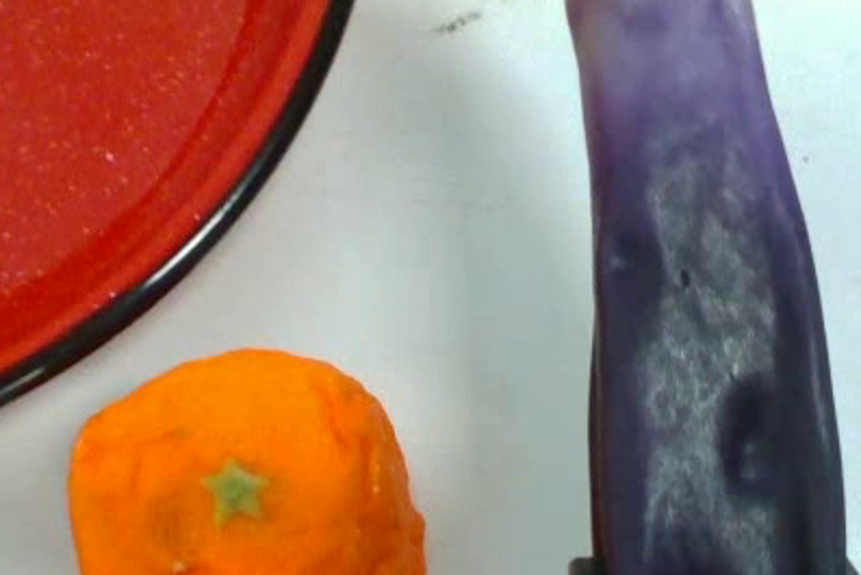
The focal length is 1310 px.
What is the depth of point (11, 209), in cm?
25.9
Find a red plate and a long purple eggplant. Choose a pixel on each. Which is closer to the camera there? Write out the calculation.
Red plate: pixel (37, 135), depth: about 26.2 cm
Long purple eggplant: pixel (712, 422), depth: about 17.2 cm
Depths: 17.2 < 26.2
Closer to the camera: long purple eggplant
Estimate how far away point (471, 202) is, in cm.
26.7
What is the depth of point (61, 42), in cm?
26.5
